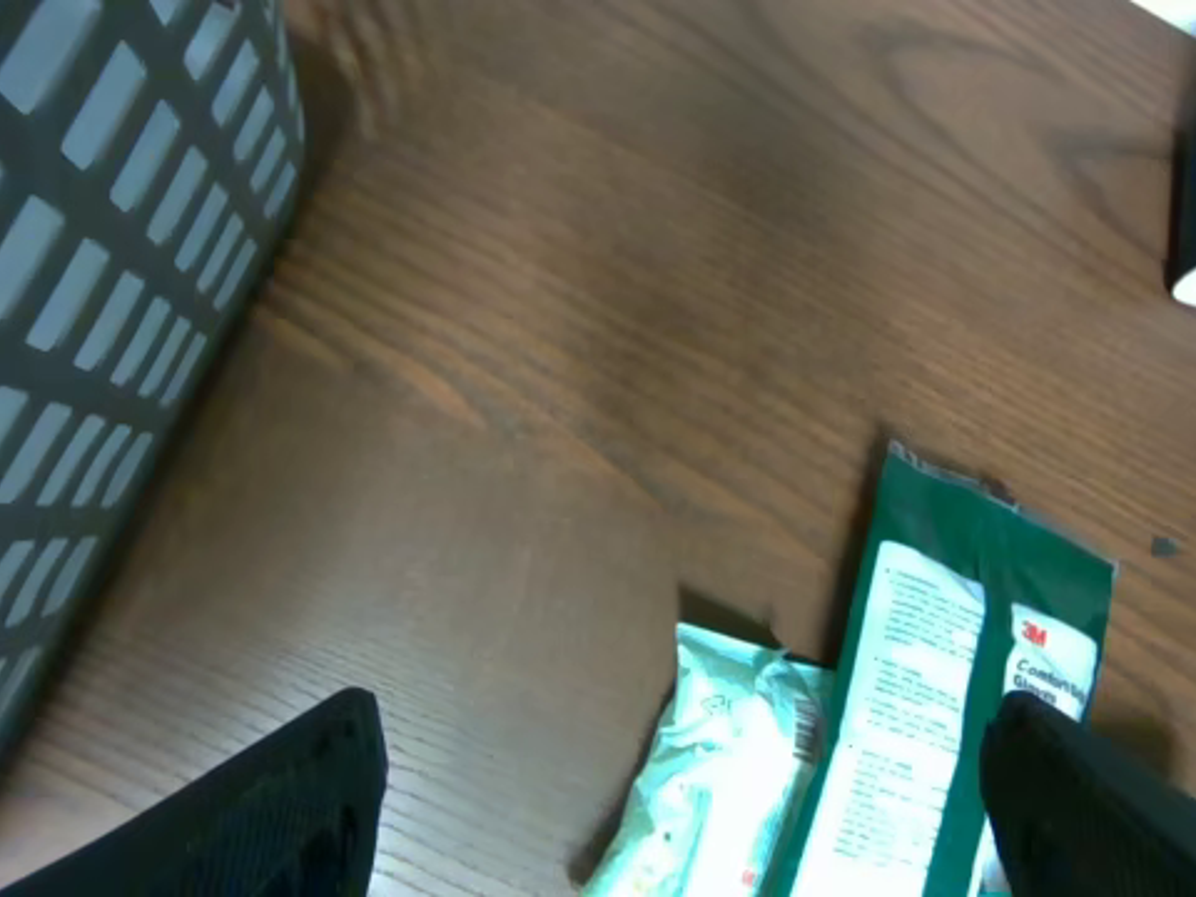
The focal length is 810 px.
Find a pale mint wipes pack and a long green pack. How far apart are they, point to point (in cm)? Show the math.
Pale mint wipes pack: at (731, 763), depth ≈ 29.7 cm
Long green pack: at (980, 611), depth ≈ 31.9 cm
Offset in the image plane ≈ 11.2 cm
Depth offset = 31.9 - 29.7 = 2.2 cm
Total distance = sqrt(offset in the image plane^2 + depth offset^2) = sqrt(11.2^2 + 2.2^2) = 11.4 cm
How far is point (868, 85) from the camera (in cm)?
38.9
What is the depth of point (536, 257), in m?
0.34
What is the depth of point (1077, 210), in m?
0.40
